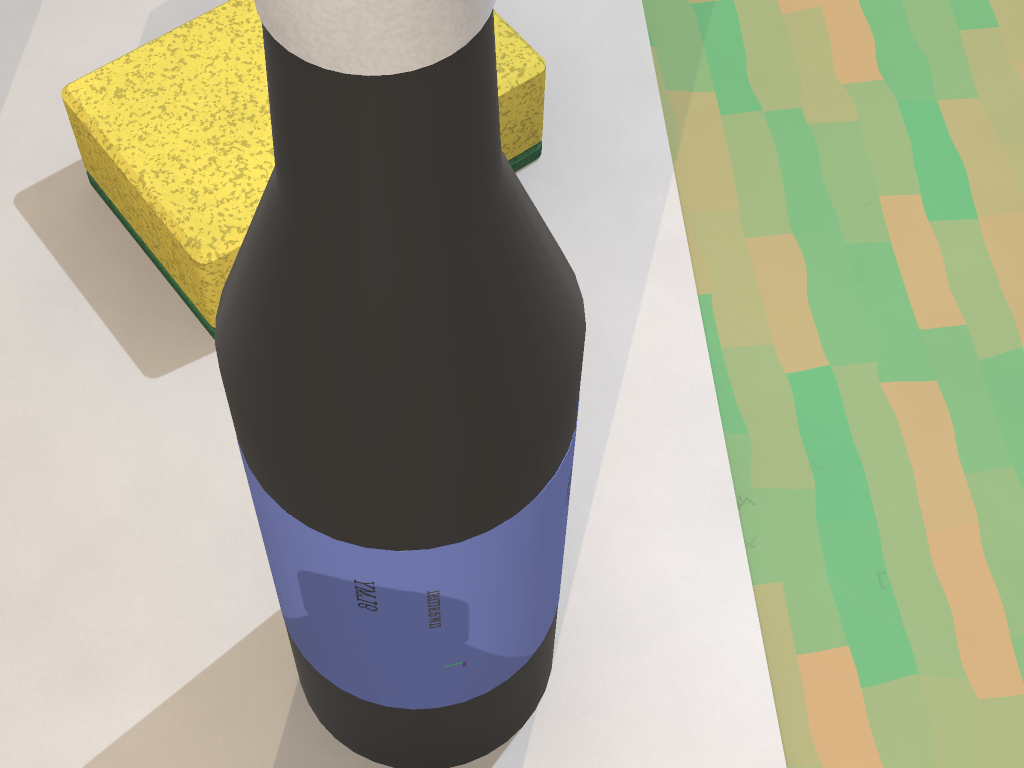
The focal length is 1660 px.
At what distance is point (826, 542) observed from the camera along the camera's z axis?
0.40 metres

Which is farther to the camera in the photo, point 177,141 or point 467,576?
point 177,141

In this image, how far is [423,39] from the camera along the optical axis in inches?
7.56

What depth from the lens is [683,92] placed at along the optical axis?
0.48 meters

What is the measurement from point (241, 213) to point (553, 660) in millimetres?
131

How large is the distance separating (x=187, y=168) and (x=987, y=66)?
23.5 centimetres

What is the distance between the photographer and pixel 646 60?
0.48 meters

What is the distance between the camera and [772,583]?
1.304ft

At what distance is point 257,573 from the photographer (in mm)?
395

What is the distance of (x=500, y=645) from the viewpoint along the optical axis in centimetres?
32.1

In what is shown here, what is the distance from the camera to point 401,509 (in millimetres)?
260

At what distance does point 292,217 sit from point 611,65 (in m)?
0.27

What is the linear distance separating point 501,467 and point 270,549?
0.219 feet

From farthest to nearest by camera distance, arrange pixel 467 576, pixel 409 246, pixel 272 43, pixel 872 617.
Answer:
pixel 872 617 → pixel 467 576 → pixel 409 246 → pixel 272 43

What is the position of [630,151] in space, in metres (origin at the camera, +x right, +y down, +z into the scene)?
(0.033, -0.065, 0.463)

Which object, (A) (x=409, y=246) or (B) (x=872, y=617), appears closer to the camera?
(A) (x=409, y=246)

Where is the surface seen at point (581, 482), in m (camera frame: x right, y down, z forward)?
(0.017, 0.024, 0.409)

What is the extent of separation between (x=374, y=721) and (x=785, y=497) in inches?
4.82

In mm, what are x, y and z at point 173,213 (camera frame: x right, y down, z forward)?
(-82, -41, 402)

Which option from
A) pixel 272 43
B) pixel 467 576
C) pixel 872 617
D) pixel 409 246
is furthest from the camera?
pixel 872 617

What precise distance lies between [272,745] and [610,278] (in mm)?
152

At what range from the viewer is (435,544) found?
0.892 ft

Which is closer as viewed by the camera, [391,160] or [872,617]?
[391,160]
